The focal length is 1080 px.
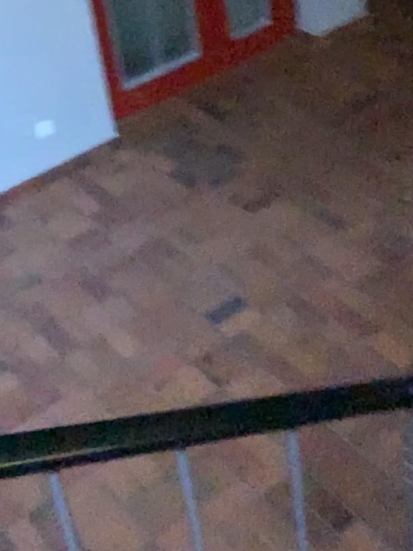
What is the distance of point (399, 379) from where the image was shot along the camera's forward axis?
447 cm

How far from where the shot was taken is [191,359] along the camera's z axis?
4.71 meters

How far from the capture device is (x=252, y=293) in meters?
4.98

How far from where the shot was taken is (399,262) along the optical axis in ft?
16.5

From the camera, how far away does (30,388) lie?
15.2ft

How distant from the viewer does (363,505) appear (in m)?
4.05
